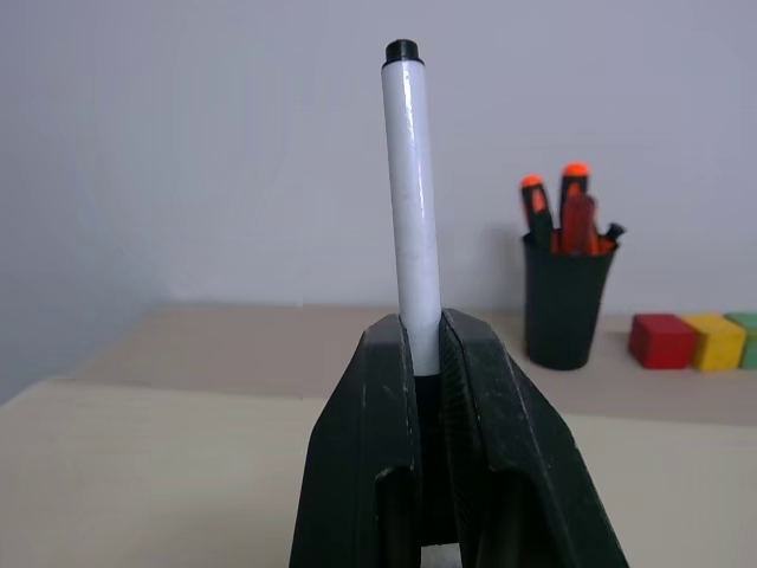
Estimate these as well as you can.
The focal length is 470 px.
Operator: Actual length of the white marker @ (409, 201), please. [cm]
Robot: 6.4 centimeters.
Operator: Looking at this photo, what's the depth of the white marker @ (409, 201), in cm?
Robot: 9.4 centimeters.
